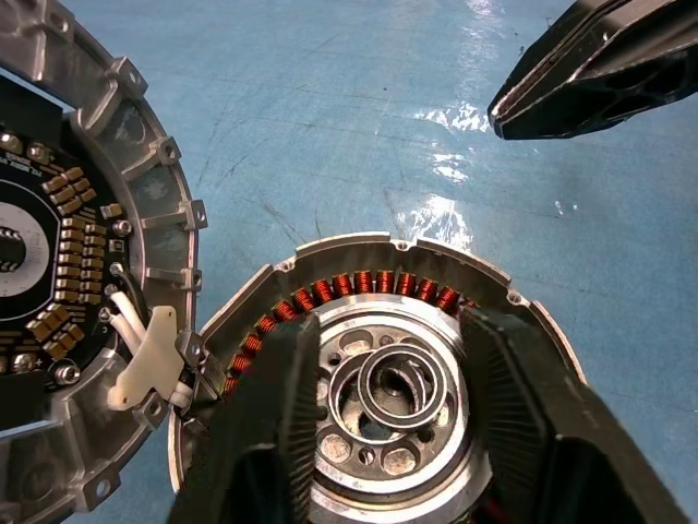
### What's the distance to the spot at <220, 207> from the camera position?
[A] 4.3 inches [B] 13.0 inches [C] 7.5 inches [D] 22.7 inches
[C] 7.5 inches

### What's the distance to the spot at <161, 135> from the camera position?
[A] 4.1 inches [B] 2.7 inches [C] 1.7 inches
[A] 4.1 inches

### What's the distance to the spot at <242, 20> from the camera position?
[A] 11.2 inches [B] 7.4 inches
[A] 11.2 inches

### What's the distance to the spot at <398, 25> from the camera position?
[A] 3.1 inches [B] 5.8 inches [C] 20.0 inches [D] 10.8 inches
[D] 10.8 inches

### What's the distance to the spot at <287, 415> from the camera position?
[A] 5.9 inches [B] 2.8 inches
[B] 2.8 inches

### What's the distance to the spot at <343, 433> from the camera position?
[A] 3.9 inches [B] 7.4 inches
[A] 3.9 inches

